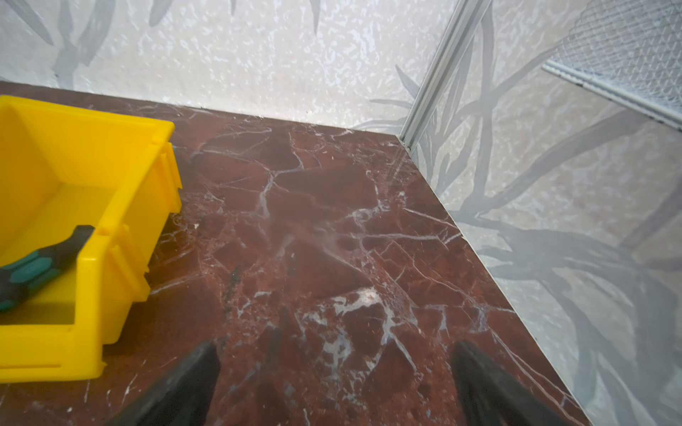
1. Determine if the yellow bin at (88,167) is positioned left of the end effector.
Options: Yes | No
Yes
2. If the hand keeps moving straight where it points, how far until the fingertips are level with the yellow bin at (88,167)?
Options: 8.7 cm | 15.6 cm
15.6 cm
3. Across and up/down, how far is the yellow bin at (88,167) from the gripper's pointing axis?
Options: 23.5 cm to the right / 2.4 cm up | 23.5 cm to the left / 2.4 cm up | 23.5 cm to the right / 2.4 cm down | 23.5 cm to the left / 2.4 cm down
23.5 cm to the left / 2.4 cm up
